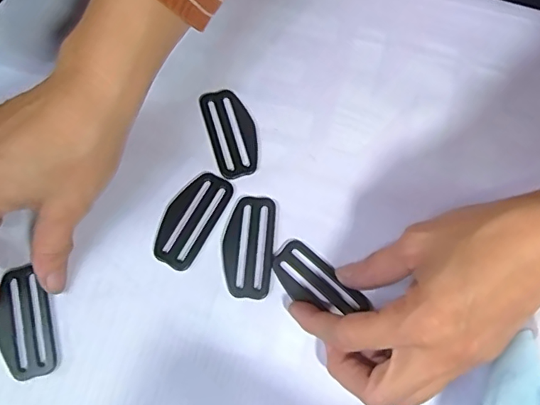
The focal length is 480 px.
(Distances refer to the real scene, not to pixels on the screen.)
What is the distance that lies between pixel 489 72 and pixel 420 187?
101 millimetres

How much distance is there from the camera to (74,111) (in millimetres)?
222

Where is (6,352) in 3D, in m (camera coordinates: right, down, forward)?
(-0.141, 0.080, 0.261)

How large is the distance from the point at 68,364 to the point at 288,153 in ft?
0.563

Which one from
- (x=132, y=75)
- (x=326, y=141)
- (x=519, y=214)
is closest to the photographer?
(x=519, y=214)

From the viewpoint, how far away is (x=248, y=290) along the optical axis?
0.897 feet

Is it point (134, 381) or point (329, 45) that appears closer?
point (134, 381)

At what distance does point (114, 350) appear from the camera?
26.3 centimetres

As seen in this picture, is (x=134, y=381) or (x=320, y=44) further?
(x=320, y=44)

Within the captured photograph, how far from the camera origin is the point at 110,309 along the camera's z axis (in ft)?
0.887

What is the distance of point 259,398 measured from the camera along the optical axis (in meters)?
0.259

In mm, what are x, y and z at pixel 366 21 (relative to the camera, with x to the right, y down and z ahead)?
(68, -126, 337)

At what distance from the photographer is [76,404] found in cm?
25.4

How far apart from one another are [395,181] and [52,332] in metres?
0.216

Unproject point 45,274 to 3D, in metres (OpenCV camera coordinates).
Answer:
(-0.120, 0.038, 0.261)

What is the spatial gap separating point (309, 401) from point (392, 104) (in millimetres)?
190

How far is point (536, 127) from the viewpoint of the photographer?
316 mm

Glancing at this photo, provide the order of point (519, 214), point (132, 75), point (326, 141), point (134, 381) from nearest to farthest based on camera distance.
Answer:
point (519, 214), point (132, 75), point (134, 381), point (326, 141)

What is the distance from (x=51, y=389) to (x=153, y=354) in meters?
0.054

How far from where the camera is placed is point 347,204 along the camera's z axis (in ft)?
0.959

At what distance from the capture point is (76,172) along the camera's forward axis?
0.230 m

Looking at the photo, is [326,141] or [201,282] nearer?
[201,282]

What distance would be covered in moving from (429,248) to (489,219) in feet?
0.096
